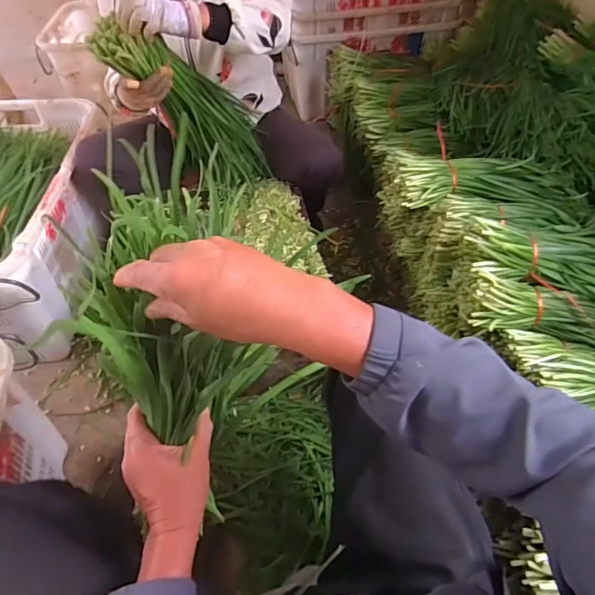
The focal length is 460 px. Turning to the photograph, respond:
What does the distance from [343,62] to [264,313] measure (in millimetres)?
1490

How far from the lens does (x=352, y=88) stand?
1.472 metres

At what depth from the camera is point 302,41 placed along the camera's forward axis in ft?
5.194

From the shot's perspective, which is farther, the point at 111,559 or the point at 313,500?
the point at 313,500

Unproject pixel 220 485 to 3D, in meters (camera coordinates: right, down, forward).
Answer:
(-0.153, 0.377, 0.991)

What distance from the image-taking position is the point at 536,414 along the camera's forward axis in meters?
0.354

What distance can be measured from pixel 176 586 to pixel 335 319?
312 millimetres

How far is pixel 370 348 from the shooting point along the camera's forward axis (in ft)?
1.131

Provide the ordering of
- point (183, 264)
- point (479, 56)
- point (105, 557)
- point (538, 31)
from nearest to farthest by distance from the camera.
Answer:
point (183, 264) < point (105, 557) < point (538, 31) < point (479, 56)

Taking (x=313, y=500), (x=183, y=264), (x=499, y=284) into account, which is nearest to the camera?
(x=183, y=264)

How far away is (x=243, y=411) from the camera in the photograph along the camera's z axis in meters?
1.096

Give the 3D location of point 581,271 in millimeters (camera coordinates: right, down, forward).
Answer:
(511, -49, 803)

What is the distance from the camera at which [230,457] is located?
40.12 inches

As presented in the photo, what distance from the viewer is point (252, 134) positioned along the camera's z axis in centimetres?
119.4

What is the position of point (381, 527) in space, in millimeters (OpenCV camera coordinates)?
(97, 258, 545)

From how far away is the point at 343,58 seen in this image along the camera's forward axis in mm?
1553

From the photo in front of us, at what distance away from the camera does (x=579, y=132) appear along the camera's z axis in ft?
3.424

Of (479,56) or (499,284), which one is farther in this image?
(479,56)

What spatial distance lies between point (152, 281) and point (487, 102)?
1.336 m

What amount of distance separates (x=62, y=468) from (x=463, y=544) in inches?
33.36

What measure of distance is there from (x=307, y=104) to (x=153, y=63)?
41.06 inches

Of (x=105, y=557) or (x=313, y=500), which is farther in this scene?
(x=313, y=500)

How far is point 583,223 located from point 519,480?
2.596 ft
